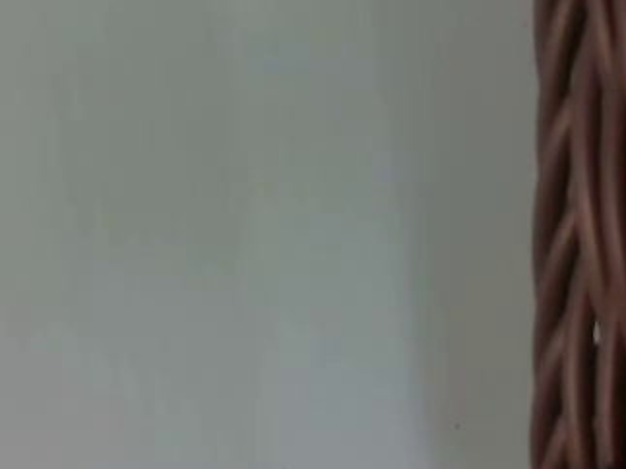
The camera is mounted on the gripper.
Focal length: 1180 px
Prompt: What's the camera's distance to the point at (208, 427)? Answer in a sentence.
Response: From the viewpoint of this photo, the point at (208, 427) is 24.4 cm away.

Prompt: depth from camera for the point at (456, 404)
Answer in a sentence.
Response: The point at (456, 404) appears at a camera distance of 26.9 cm.

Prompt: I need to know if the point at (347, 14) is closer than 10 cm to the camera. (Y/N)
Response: N

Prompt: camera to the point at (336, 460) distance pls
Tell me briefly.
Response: The scene depth at the point at (336, 460) is 25.7 cm.

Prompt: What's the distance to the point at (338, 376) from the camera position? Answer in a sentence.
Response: The picture puts the point at (338, 376) at a depth of 25.6 cm.

